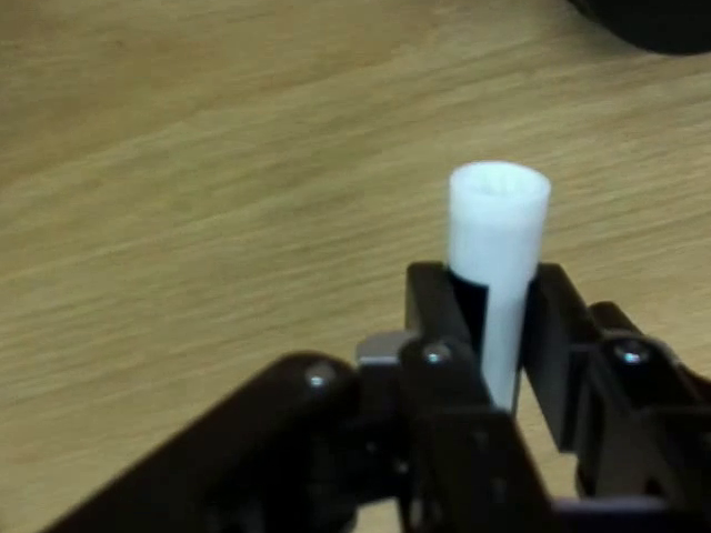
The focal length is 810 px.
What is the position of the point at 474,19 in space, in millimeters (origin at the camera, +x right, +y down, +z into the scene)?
(30, -63, 204)

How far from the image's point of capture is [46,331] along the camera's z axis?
22.8cm

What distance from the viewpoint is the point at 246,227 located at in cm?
22.2

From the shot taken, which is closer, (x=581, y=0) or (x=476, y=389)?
(x=476, y=389)

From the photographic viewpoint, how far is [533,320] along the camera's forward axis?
0.16 metres

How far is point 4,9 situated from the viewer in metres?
0.18

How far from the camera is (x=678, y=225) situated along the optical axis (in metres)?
0.25

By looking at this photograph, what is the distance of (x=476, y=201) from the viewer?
15.5cm

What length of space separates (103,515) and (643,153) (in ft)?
0.62

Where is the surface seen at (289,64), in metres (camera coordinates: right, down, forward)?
(-0.017, -0.051, 0.201)

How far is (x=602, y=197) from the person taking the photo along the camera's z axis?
0.24 metres

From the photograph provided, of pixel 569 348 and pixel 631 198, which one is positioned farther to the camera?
pixel 631 198

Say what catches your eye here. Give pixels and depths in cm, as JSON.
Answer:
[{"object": "black marker", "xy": [496, 232], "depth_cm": 15.5}]

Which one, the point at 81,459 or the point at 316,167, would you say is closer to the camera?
the point at 316,167

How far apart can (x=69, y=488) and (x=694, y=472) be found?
0.21 metres

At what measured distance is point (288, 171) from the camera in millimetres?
216

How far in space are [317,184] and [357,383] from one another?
0.10 meters
